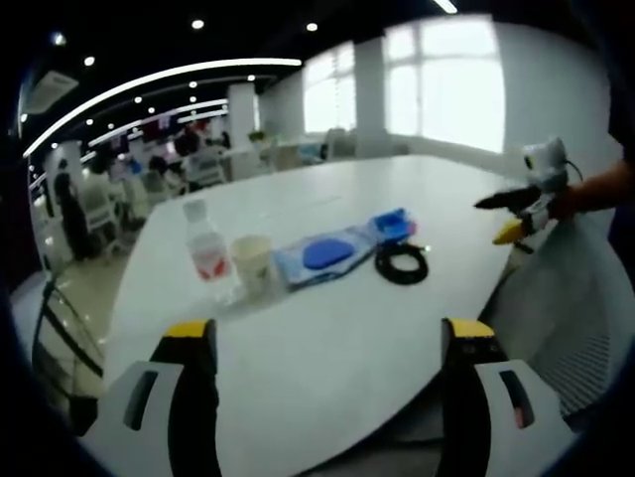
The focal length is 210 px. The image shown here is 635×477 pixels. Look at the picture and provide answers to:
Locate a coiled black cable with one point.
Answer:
(402, 263)

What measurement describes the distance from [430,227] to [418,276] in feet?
0.779

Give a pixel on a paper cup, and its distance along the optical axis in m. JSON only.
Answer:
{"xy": [252, 261], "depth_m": 0.298}

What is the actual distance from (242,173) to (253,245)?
2.955 m

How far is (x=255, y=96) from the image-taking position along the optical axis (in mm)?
5217

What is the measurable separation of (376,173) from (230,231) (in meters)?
0.851

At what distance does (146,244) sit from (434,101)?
9.828 feet

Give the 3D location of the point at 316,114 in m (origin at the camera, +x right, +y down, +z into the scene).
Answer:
(-0.212, -2.562, 4.048)

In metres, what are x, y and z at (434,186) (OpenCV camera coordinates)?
(0.516, -0.224, 0.894)

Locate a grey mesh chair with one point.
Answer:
(585,318)

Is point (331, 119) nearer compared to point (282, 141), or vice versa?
point (282, 141)

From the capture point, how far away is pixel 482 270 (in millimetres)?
350

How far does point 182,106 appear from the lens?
419.2cm

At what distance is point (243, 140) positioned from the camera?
16.716 feet

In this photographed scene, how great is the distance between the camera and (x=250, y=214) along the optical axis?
0.640m

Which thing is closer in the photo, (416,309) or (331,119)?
(416,309)

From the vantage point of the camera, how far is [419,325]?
26.2 cm

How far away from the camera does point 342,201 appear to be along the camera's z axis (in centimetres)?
71.7

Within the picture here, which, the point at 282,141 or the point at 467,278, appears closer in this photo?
the point at 467,278

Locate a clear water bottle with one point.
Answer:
(207, 250)

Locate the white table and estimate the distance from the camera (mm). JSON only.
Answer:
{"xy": [327, 328], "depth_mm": 272}

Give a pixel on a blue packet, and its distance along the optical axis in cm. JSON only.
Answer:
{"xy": [394, 226], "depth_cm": 49.8}

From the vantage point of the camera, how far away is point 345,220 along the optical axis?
1.898ft
